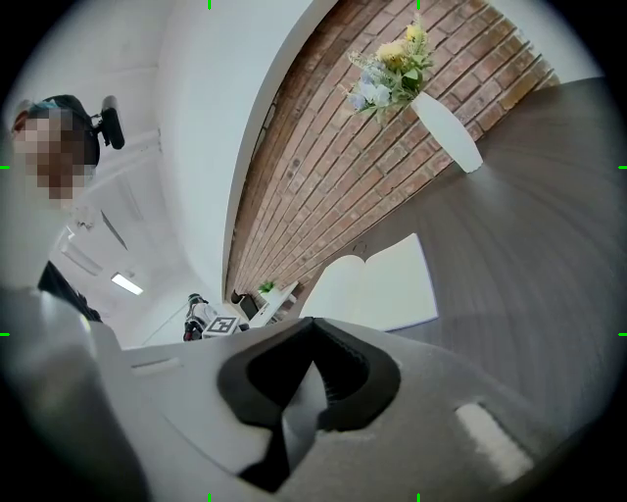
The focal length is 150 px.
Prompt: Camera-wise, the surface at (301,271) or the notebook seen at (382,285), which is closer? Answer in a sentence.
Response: The nearer one is the notebook seen at (382,285).

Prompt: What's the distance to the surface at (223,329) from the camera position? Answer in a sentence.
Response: The depth is 25 centimeters.

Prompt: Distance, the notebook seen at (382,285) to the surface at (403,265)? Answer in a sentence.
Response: They're about 5 centimeters apart.

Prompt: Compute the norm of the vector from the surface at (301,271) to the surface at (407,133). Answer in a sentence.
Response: It comes to 96 centimeters.

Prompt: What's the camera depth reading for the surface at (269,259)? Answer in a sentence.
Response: I'd say 119 centimeters.

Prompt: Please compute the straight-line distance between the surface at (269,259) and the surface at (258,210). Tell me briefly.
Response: approx 43 centimeters

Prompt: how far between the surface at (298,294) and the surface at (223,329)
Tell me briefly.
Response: Best guess: 94 centimeters.

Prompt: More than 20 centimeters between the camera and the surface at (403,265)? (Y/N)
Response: Y

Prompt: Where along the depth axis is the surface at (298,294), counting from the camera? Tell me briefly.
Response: Estimated at 116 centimeters.

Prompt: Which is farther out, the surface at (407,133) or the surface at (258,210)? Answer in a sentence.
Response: The more distant is the surface at (258,210).

